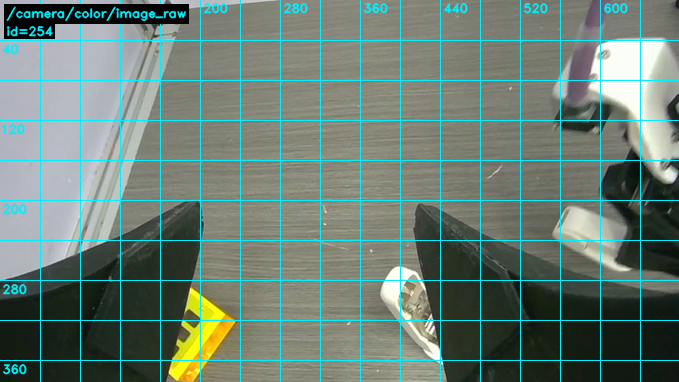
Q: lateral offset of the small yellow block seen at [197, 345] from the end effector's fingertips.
Something like 9.6 centimeters left.
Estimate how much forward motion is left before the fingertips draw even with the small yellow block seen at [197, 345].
Still 1.7 centimeters.
